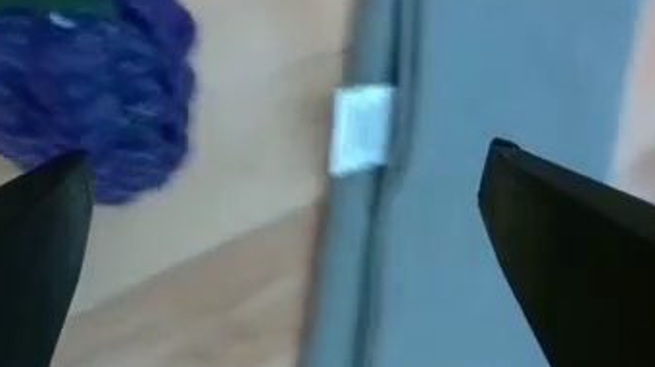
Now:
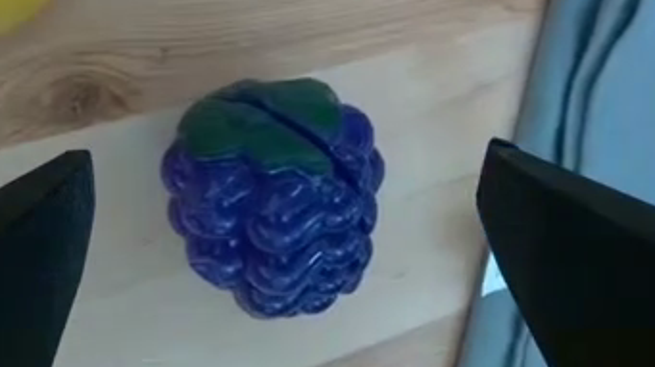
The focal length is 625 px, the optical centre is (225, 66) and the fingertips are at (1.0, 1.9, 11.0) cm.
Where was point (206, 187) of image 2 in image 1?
out of view
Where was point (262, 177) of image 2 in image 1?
[52, 34]
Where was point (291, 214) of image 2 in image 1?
[85, 72]
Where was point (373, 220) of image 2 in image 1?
[188, 85]
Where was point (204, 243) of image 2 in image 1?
out of view
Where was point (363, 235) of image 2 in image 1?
[173, 96]
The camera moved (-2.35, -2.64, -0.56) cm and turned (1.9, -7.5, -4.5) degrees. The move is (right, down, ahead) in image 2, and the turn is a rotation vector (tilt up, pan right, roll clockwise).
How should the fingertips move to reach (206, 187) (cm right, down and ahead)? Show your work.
Same point in image 1: out of view, so can't triangulate
Depth by eye ≈ 12.4 cm
Right of the camera = (x - centre x) × depth / focal length = (206 - 225) × 12.4 / 625 = -0.4 cm
Down from the camera = (y - centre y) × depth / focal length = (187 - 66) × 12.4 / 625 = 2.4 cm
Offset = (right, down, depth) - fingertips = (-0.4, 2.4, 12.4) - (1.0, 1.9, 11.0) = (-1.4, 0.5, 1.4) cm
Between the fingers? maybe
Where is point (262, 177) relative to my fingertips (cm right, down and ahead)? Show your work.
Same point in image 1: (52, 34)
Lens distortion: small
Without the rotation = (52, 34) rotated by (-1.9, 7.5, 4.5) degrees = (140, 45)
Shift in y = 45 - 177 = -132 px
Pixels from centre = 45 - 66 = -21 px
Depth = (focal length × move down - pixels from centre × move ahead) / shift = (625 × (-2.64) - (-21) × (-0.56)) / (-132) = (-1650 - 11.76) / (-132) = -1661.76 / (-132) = 12.6 cm
Right of the camera = (x - centre x) × depth / focal length = (262 - 225) × 12.6 / 625 = 0.7 cm
Down from the camera = (y - centre y) × depth / focal length = (177 - 66) × 12.6 / 625 = 2.2 cm
Offset = (right, down, depth) - fingertips = (0.7, 2.2, 12.6) - (1.0, 1.9, 11.0) = (-0.3, 0.3, 1.6) cm
Between the fingers? maybe
